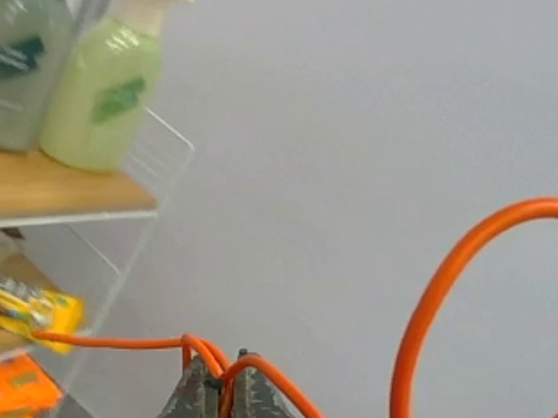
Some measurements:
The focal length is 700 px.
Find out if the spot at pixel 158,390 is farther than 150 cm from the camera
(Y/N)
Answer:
N
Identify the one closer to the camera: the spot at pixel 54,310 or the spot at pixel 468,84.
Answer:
spot at pixel 54,310
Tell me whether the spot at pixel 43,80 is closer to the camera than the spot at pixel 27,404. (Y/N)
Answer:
Y
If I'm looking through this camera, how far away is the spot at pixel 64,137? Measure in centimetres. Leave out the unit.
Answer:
63.5
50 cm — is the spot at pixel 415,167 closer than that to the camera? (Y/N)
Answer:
N
